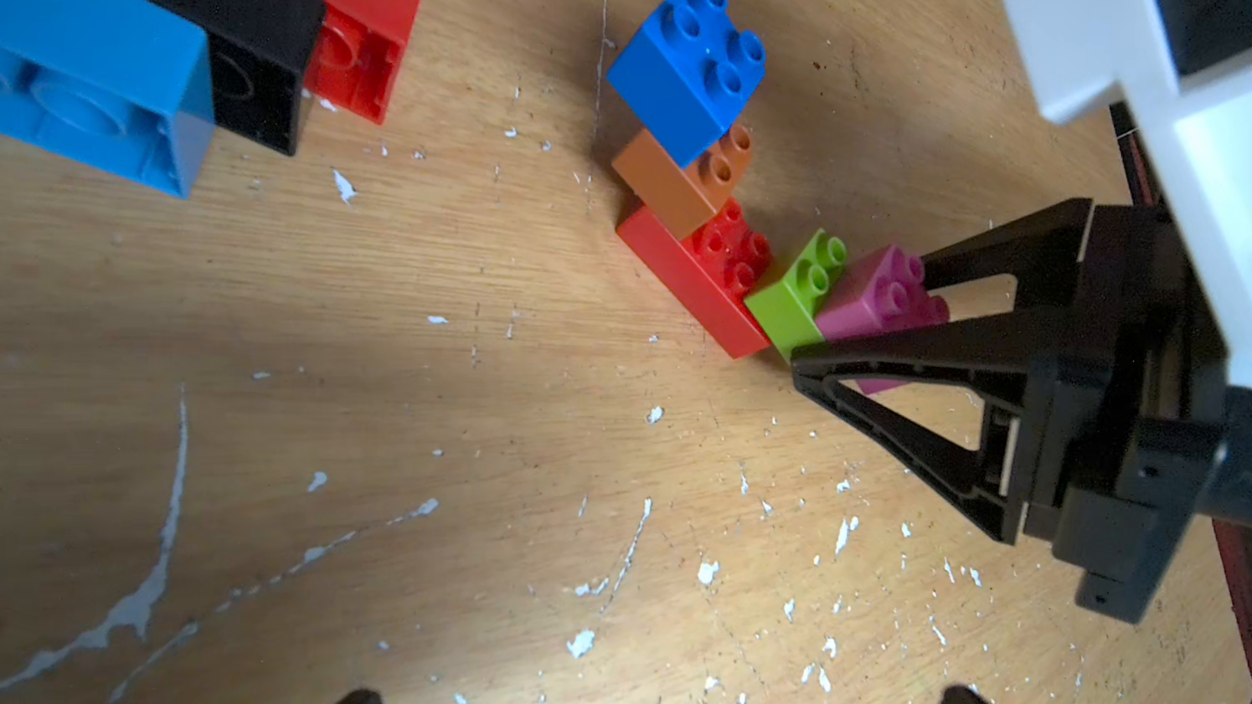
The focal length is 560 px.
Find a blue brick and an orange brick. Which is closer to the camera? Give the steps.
Blue brick: at (687, 73), depth ≈ 14.7 cm
Orange brick: at (682, 195), depth ≈ 17.3 cm
Compare the depths: 14.7 < 17.3
Closer: blue brick
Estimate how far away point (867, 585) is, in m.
0.240
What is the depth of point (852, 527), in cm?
24.2
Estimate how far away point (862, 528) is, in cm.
24.5
